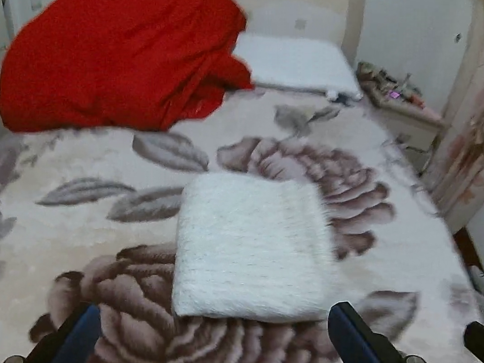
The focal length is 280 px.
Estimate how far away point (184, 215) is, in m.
0.418
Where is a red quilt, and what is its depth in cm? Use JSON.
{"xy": [138, 52], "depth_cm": 65.3}
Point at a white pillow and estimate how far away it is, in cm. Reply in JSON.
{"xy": [289, 62], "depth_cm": 90.1}
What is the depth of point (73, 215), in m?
0.511
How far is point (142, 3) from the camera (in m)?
0.678
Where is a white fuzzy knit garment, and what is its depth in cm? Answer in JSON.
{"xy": [254, 240], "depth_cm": 38.9}
